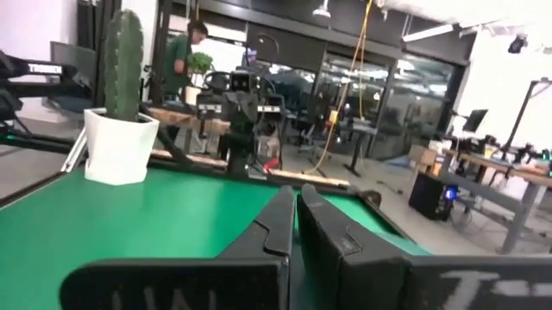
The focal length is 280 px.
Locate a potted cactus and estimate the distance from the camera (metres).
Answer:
(121, 102), 0.576 metres

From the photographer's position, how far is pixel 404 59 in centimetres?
513.4

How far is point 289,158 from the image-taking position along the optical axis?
491.6 cm

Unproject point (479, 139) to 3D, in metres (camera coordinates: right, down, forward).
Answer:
(2.672, -0.160, 3.617)

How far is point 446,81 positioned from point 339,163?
256.1 centimetres

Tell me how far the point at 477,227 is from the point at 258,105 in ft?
12.69

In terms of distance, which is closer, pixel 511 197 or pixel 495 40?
pixel 511 197

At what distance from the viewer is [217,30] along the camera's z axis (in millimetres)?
4877

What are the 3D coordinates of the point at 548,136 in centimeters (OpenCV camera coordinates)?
(359.5, -20.5, 363.7)

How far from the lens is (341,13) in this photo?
15.995 feet

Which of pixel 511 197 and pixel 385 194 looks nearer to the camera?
pixel 511 197

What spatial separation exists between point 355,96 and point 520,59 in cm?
251.2

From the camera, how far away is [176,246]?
42.4 centimetres

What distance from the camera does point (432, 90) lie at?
5.29 meters

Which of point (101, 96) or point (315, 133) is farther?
point (315, 133)

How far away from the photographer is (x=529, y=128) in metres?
3.61

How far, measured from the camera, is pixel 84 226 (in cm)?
42.2

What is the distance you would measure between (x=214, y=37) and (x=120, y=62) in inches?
187.63
